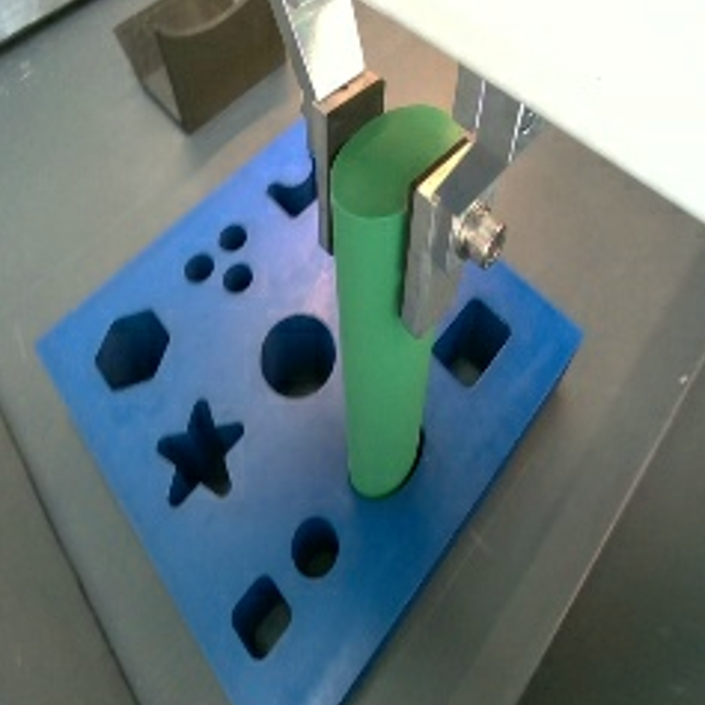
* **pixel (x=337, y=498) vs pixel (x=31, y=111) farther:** pixel (x=31, y=111)
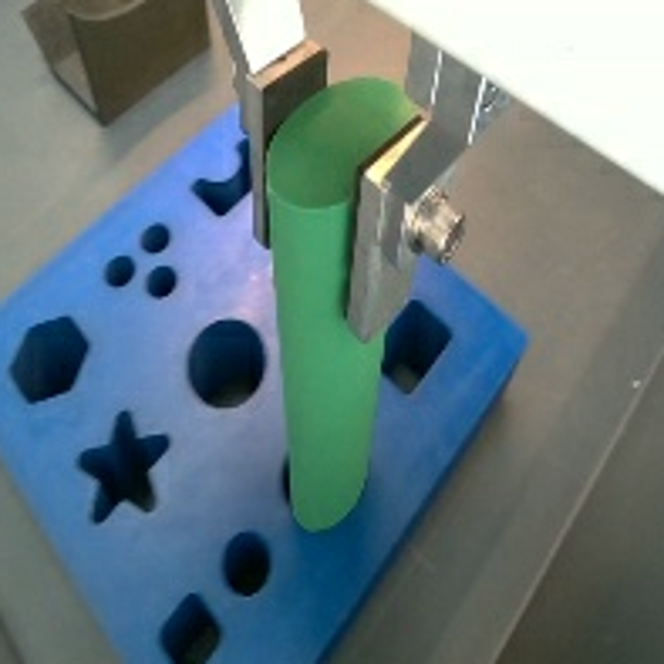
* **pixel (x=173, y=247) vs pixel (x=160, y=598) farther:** pixel (x=173, y=247)
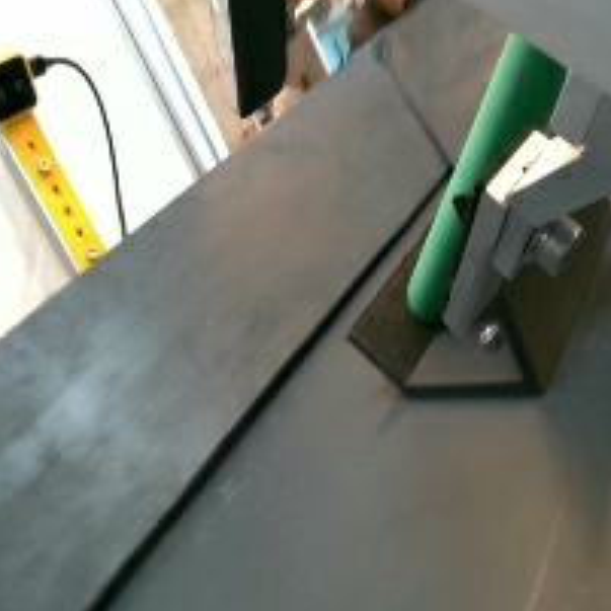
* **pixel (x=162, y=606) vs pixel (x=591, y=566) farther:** pixel (x=162, y=606)
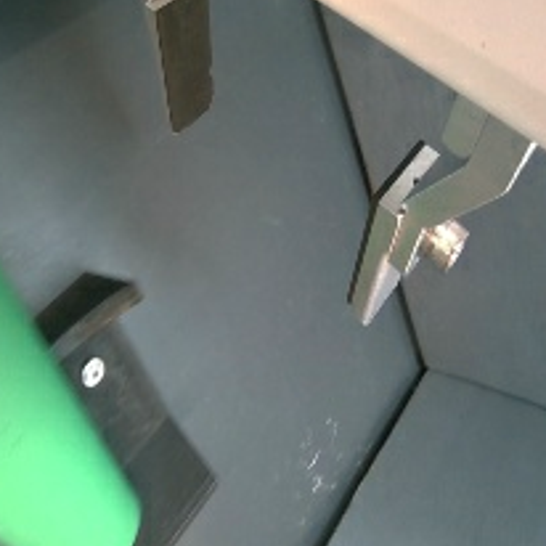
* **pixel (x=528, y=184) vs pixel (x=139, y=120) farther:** pixel (x=528, y=184)
